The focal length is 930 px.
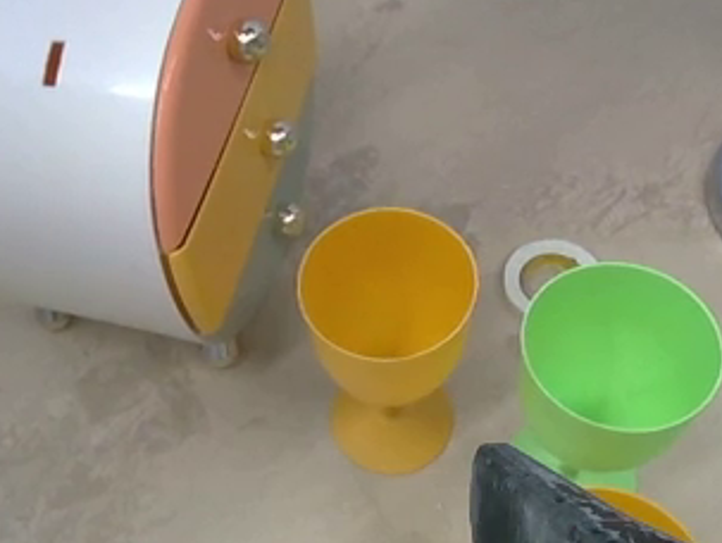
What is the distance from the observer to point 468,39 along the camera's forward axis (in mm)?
751

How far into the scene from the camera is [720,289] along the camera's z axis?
61.7 centimetres

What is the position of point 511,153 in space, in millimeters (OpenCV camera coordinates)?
(105, -84, 686)

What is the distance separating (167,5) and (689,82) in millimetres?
435

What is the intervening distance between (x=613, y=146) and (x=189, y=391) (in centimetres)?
34.4

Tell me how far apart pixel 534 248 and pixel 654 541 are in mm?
534

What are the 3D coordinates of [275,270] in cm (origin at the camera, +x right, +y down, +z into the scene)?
(-5.7, 0.0, 60.1)

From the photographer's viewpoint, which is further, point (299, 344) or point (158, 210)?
point (299, 344)

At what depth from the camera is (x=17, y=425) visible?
1.934 feet

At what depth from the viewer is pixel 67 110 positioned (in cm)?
42.2

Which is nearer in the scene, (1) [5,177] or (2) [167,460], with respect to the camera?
(1) [5,177]

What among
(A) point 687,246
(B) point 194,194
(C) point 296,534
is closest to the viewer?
(B) point 194,194

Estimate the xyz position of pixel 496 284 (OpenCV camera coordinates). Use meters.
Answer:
(0.088, 0.009, 0.627)

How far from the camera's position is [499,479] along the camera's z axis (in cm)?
13.7

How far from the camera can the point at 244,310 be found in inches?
21.98

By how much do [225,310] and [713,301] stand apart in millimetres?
312

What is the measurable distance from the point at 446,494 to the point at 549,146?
0.271 m

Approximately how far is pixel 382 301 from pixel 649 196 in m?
0.250

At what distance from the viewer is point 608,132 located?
2.269 ft

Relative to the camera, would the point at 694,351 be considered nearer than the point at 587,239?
Yes

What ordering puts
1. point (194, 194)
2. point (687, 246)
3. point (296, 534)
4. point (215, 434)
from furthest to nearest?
point (687, 246) → point (215, 434) → point (296, 534) → point (194, 194)

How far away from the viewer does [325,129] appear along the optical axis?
2.328ft

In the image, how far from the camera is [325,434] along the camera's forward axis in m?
0.576
